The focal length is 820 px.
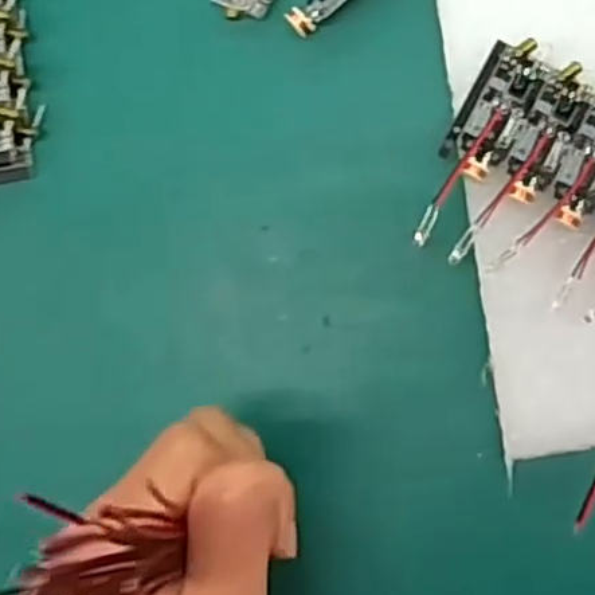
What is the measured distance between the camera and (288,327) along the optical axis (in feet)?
0.870

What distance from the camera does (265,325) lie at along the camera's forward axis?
267 mm

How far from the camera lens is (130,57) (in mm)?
271

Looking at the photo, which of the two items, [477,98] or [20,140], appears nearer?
[477,98]

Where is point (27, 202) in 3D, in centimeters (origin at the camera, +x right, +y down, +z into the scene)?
(-8.3, -3.2, 27.8)

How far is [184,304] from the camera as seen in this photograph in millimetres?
274

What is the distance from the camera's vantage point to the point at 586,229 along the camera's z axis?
0.761 ft

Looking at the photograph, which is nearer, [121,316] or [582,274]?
[582,274]

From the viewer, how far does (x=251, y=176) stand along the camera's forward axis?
26.6 cm

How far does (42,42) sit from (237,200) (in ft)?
0.269

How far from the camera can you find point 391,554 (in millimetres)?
260

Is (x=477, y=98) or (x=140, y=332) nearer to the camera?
(x=477, y=98)

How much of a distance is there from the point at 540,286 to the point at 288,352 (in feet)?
0.263

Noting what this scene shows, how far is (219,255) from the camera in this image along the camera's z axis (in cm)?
27.0

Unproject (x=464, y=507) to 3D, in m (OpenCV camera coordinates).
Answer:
(0.051, 0.061, 0.256)

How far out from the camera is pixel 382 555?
0.855 feet

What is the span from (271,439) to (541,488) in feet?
0.270

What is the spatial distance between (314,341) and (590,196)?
9.5 centimetres

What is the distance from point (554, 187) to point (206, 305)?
114 millimetres

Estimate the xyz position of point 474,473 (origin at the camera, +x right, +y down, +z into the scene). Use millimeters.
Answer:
(54, 52, 255)

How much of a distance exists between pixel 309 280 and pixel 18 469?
0.330 feet
